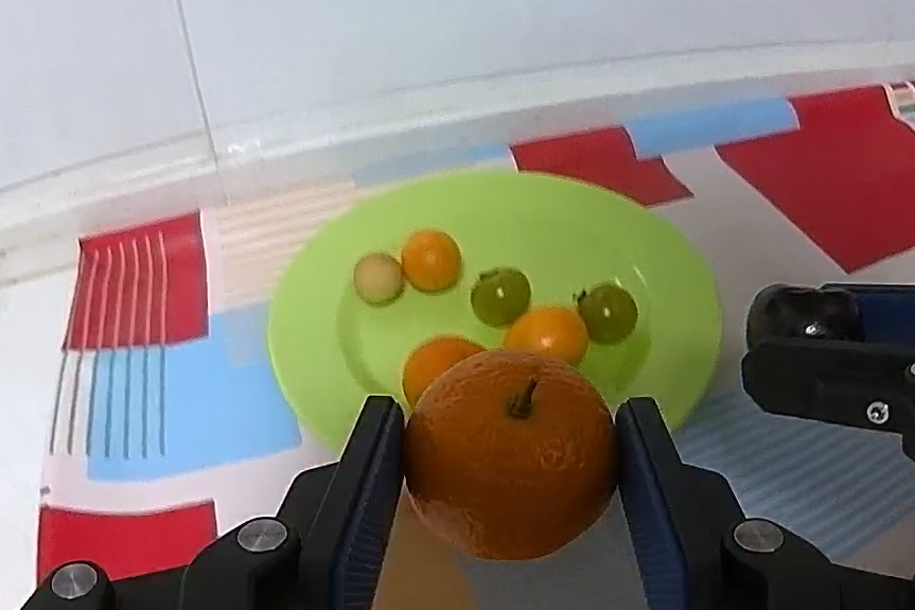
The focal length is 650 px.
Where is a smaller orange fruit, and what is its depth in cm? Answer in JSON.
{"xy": [555, 330], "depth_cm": 27.8}
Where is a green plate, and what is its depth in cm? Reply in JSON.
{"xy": [336, 349], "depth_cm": 29.4}
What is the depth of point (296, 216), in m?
0.38
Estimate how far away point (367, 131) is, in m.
0.40
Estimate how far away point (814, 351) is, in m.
0.13
